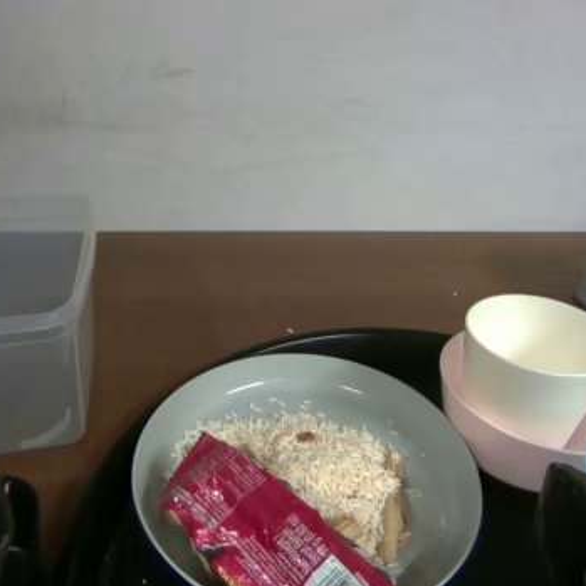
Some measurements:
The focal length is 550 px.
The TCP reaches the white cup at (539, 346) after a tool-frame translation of 6.0 in right, 3.6 in down and 8.1 in forward.
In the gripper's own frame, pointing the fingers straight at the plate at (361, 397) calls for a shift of 2.2 in right and 5.6 in down.
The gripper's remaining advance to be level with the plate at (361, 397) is 8.9 in.
